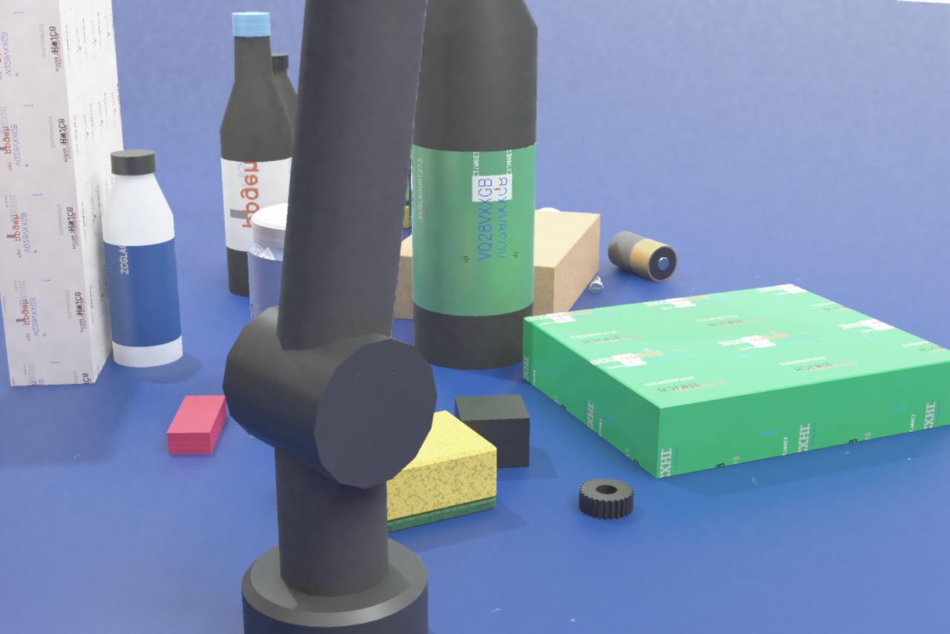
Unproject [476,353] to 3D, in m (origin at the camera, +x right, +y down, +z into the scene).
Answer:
(0.001, 0.025, 0.884)

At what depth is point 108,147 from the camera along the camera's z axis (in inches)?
36.92

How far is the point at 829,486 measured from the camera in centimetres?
70.5

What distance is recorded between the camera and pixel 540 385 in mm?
846

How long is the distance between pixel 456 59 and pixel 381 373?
0.386 metres

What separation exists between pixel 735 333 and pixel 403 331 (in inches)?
10.60

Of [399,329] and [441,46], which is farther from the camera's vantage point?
[399,329]

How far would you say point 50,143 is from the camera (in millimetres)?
807

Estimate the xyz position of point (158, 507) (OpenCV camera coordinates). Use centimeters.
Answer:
(-17.1, 10.3, 67.8)

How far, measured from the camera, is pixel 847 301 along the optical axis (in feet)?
3.451

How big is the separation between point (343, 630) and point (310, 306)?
132 mm

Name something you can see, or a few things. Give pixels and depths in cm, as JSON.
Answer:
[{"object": "block", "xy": [499, 425], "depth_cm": 71.9}, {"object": "gear", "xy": [605, 499], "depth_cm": 66.4}]

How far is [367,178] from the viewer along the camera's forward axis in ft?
1.569

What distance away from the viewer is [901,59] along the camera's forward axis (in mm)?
2954

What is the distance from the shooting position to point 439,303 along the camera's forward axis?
2.888 feet

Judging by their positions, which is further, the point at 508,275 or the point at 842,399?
the point at 508,275

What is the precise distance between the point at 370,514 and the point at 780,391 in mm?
309

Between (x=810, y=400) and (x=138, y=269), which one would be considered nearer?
(x=810, y=400)
